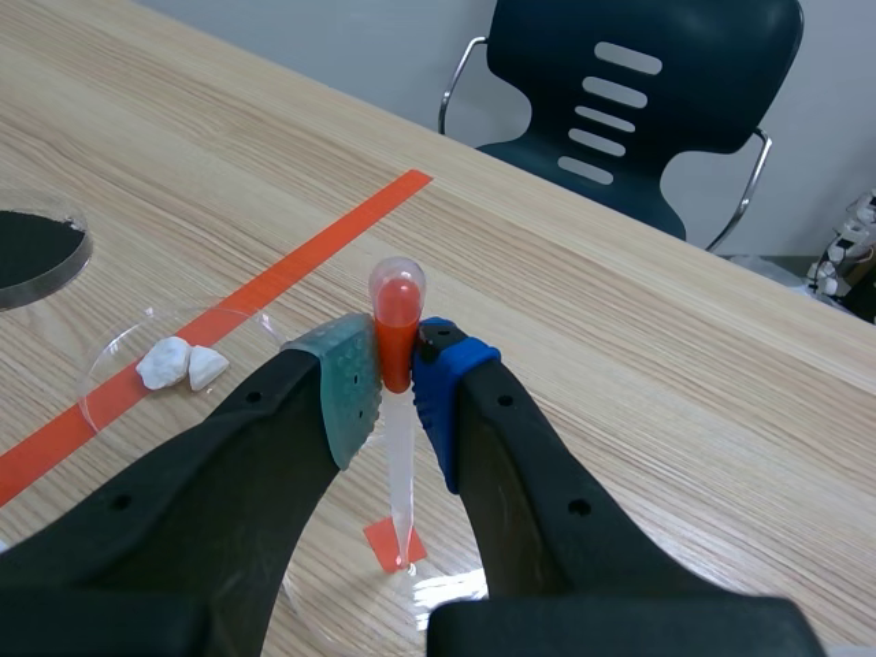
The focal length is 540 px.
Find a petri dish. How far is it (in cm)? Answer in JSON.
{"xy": [134, 427], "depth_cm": 23.3}
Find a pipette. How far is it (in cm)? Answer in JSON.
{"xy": [397, 284], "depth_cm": 10.8}
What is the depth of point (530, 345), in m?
0.30
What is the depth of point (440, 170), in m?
0.41
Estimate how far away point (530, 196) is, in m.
0.41
